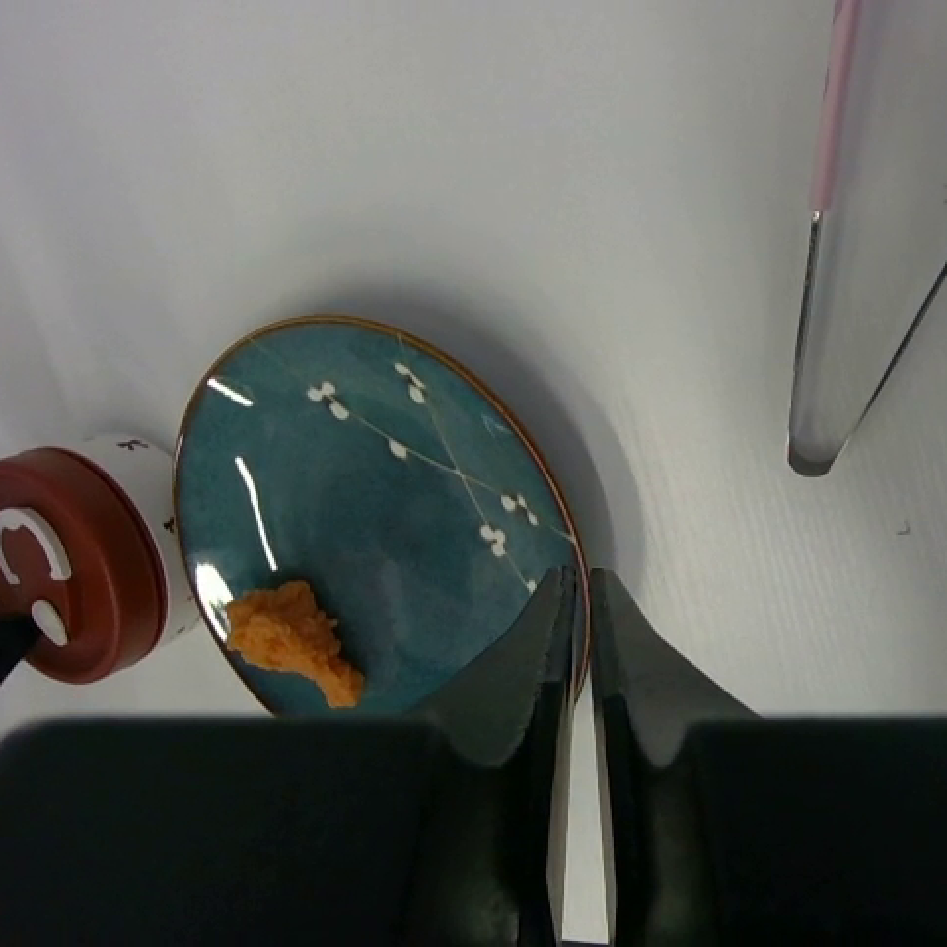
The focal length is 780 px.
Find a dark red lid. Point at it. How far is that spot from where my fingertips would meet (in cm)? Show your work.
Where the fingertips would meet: at (580, 582), depth ≈ 14.9 cm
Dark red lid: at (40, 517), depth ≈ 34.9 cm
Ahead = object depth - fingertip depth = 34.9 - 14.9 = 20.0 cm
Right of the fingertips ≈ -24.9 cm
Down from the fingertips ≈ -0.3 cm
Total distance = √(ahead² + right² + down²) = √(20.0² + (-24.9)² + (-0.3)²) = 31.9 cm
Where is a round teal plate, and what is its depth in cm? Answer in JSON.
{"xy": [352, 464], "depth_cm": 34.0}
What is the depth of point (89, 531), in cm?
34.4
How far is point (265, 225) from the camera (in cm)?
33.1
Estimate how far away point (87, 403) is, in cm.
41.1
